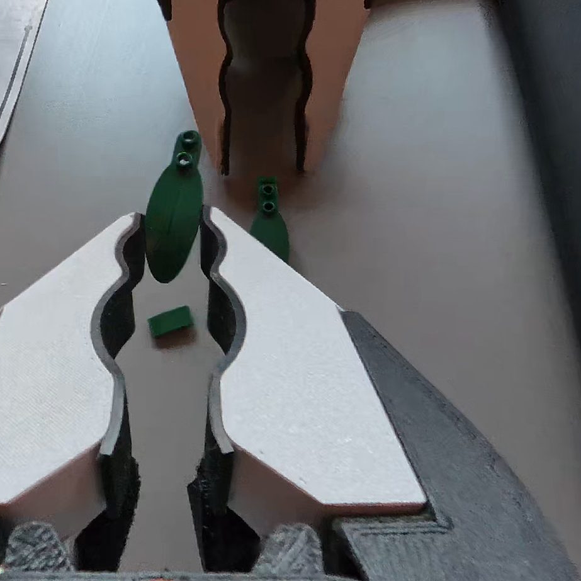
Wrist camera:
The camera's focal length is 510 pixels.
Euclidean distance the surface at (444, 39) to the grey table at (422, 246)	11.0 cm
extra depth of the surface at (76, 17) over the surface at (89, 224)	4.6 cm
front-most of the surface at (332, 315), the grey table at (422, 246)	the surface at (332, 315)
depth reading for the surface at (524, 357)	20.1 cm
the surface at (274, 118) depth value	23.6 cm
the surface at (60, 226) camera depth	21.0 cm
